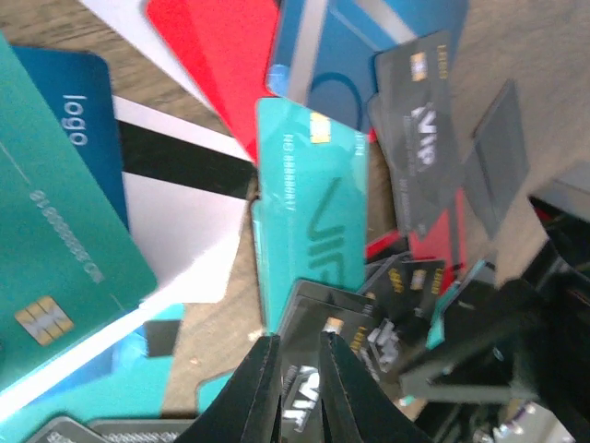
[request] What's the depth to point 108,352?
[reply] 101 millimetres
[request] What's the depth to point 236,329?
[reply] 131 millimetres
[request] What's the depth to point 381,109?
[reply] 148 millimetres
